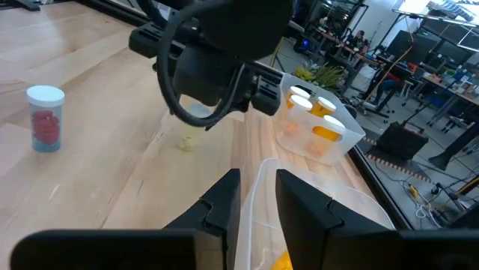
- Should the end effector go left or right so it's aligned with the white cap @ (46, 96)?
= left
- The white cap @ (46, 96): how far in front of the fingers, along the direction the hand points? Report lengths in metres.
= 0.115
